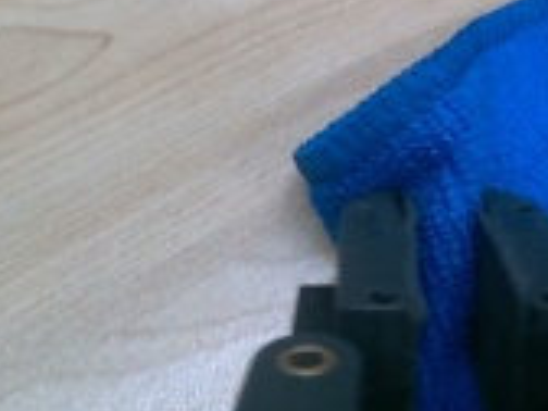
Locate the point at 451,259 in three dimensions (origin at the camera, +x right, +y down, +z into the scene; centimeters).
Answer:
(2.4, 0.7, 9.1)

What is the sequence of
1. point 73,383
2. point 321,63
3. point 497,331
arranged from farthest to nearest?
point 321,63
point 73,383
point 497,331

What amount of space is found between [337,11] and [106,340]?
0.242 ft

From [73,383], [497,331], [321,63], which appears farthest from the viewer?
[321,63]

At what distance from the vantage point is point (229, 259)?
116 mm

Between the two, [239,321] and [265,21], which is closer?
[239,321]

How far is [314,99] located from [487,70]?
0.109 ft

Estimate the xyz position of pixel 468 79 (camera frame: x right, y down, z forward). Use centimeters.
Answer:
(2.8, -1.8, 10.0)

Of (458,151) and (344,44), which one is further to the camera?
(344,44)

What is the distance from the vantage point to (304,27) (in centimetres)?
13.5

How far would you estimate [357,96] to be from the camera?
12.9cm

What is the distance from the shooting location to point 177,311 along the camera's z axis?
0.113 metres

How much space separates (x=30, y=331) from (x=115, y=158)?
31 millimetres

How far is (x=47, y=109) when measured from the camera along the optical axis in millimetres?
128

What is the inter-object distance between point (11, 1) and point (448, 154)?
89mm

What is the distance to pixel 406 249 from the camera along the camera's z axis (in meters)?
0.081

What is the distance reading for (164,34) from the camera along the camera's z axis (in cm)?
13.4

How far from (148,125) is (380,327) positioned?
0.069 metres

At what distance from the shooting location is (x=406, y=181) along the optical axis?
9.4cm

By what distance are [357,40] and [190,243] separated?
50mm

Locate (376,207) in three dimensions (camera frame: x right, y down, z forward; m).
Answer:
(0.014, 0.000, 0.091)

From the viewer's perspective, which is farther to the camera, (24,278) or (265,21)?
(265,21)

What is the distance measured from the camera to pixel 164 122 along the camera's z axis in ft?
0.415
